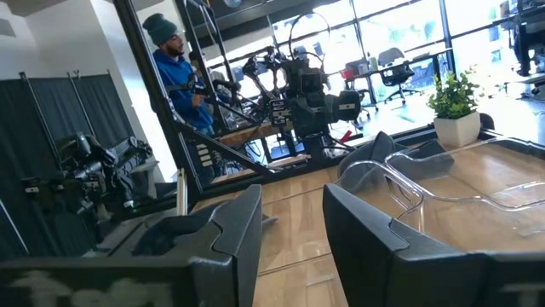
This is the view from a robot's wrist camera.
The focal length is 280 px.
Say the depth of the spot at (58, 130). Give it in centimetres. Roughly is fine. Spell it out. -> Two hundred forty-seven centimetres.
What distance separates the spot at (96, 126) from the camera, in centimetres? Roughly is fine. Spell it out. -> Two hundred eighty-eight centimetres.
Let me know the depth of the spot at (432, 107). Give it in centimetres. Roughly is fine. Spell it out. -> Sixty-four centimetres.
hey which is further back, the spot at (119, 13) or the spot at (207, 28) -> The spot at (207, 28).
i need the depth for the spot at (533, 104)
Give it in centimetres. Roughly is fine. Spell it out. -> Three hundred one centimetres.
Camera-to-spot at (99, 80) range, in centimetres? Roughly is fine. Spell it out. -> Three hundred seven centimetres.
